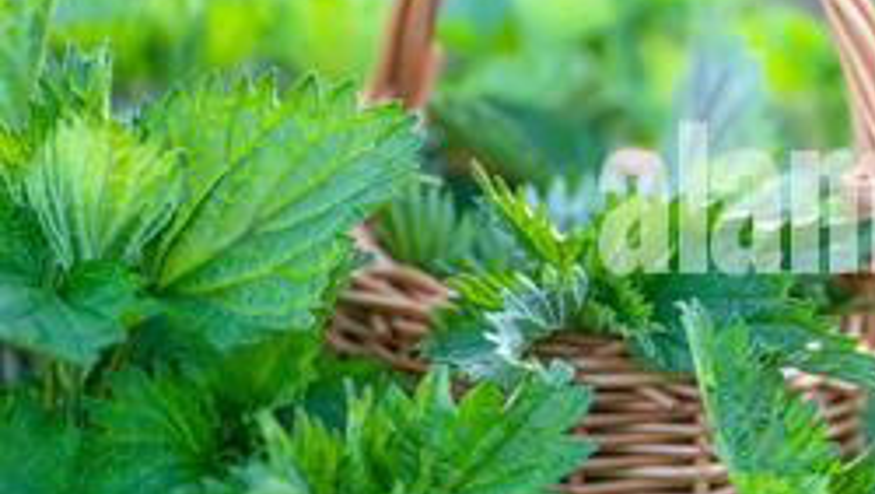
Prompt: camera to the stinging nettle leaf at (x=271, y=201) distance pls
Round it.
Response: It's about 27 inches away.

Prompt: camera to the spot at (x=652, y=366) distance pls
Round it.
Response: It's about 28 inches away.

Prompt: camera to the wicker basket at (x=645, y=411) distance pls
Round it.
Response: It's about 28 inches away.

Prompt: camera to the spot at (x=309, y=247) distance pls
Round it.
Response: It's about 27 inches away.

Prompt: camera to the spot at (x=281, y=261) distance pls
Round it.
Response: It's about 27 inches away.

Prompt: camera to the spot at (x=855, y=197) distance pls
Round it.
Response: It's about 29 inches away.

